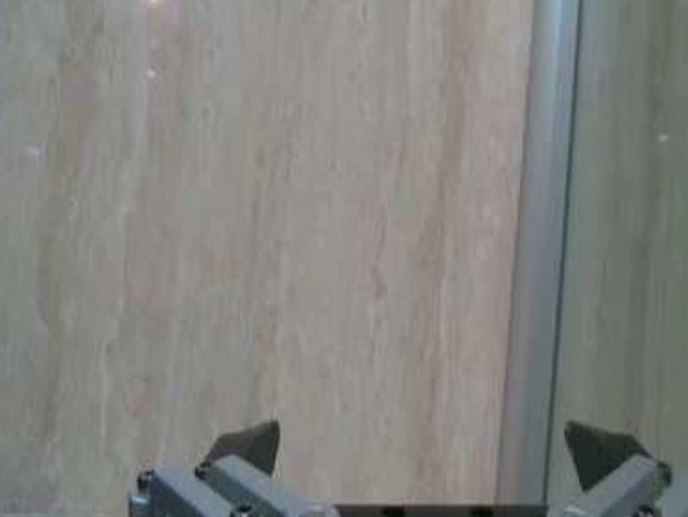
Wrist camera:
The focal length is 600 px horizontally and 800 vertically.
Q: Judge whether point column 618, row 211 lies more than 100 cm away from the camera. Reply YES or NO.
A: NO.
Q: Judge whether point column 447, row 344 lies more than 80 cm away from the camera. Reply YES or NO.
A: NO.
Q: Judge whether point column 497, row 279 lies more than 30 cm away from the camera. Reply YES or NO.
A: YES.
Q: Judge whether point column 155, row 368 lies more than 100 cm away from the camera. Reply YES or NO.
A: NO.
Q: Judge whether point column 364, row 41 lies more than 30 cm away from the camera. Reply YES or NO.
A: YES.
Q: Judge whether point column 41, row 495 lies more than 100 cm away from the camera. Reply YES or NO.
A: NO.
Q: Checking: how far is point column 336, row 475 from my camera right now? Answer in cm. No need to be exact.
A: 52 cm.
Q: how far away is point column 364, row 41 from point column 155, row 368
Answer in cm. No need to be exact.
A: 27 cm.
